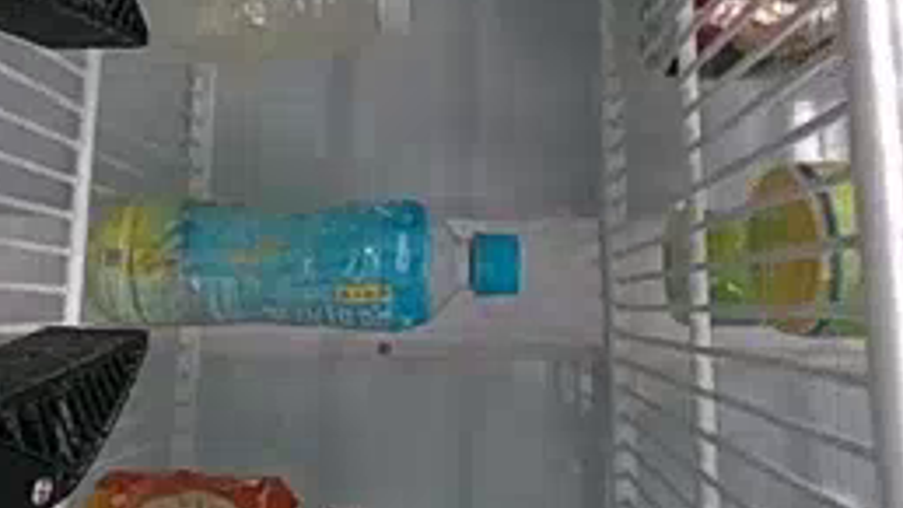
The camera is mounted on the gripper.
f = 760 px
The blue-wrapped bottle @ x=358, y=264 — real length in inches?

The object referred to as the blue-wrapped bottle @ x=358, y=264 is roughly 7.9 in long.

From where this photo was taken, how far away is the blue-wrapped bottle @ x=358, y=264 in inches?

In this image, the depth of the blue-wrapped bottle @ x=358, y=264 is roughly 13.5 in.

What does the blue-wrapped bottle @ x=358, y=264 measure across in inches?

The physical width of the blue-wrapped bottle @ x=358, y=264 comes out to 2.0 in.

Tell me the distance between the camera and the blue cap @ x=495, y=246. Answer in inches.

The distance from the camera to the blue cap @ x=495, y=246 is 14.0 in.

